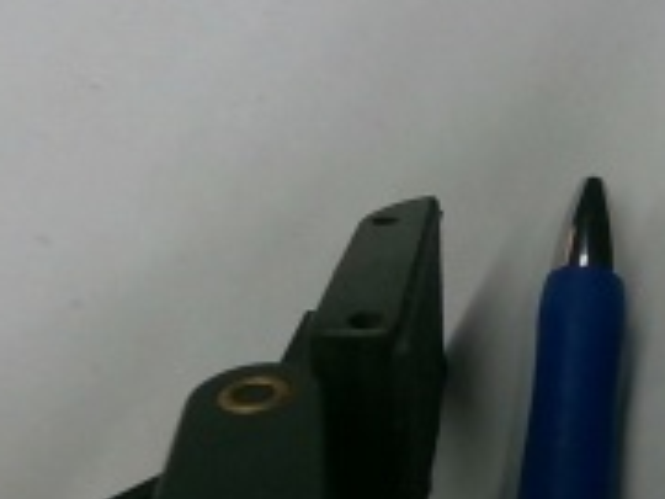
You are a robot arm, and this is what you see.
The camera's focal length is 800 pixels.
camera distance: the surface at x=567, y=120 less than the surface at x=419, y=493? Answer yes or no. No
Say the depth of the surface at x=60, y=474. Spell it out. Eleven centimetres
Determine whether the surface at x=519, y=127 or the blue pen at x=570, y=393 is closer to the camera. The blue pen at x=570, y=393
